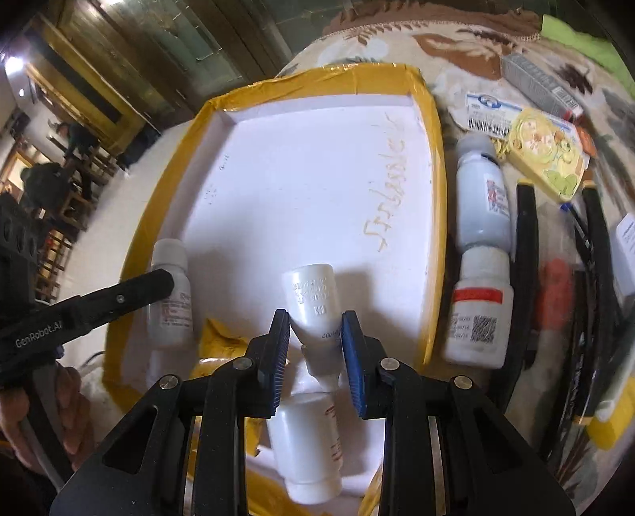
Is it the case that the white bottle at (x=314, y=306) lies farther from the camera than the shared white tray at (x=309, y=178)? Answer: no
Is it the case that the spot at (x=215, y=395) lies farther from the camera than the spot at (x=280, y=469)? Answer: no
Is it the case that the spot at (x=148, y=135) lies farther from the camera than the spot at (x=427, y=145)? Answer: yes
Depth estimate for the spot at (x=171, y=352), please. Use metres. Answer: 0.161
